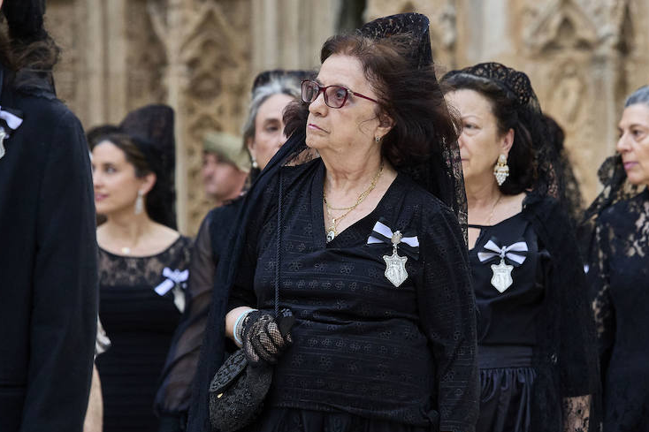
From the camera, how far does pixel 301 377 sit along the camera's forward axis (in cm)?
865

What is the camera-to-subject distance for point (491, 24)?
64.8 ft

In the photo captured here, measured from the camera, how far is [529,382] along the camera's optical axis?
37.7 ft

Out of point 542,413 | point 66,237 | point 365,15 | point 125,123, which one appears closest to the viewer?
point 66,237

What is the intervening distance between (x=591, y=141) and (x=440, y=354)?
35.8 ft

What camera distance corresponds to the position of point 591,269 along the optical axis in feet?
43.2

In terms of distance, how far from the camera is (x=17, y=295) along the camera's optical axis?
7.99 metres

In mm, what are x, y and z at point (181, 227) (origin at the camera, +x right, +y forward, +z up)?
(-788, 20270, -64)

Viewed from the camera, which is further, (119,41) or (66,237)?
(119,41)

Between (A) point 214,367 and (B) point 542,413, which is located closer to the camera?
(A) point 214,367

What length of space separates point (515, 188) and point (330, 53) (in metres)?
3.04

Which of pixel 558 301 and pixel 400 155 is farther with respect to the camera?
pixel 558 301

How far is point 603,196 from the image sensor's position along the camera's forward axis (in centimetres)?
1367

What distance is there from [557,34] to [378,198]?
10.8m

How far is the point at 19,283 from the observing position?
8.01 m

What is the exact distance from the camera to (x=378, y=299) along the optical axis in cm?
869

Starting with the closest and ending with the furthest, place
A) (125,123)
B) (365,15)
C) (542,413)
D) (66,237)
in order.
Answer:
(66,237) → (542,413) → (125,123) → (365,15)

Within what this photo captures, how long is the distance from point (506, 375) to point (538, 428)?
0.23 meters

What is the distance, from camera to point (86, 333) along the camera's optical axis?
8.07 metres

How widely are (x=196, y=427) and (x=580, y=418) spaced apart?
102 inches

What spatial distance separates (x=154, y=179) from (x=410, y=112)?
4937mm

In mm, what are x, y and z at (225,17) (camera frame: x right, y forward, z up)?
(-551, 20336, 1102)

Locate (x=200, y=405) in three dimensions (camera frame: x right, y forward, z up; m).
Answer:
(-0.30, 8.93, -0.46)
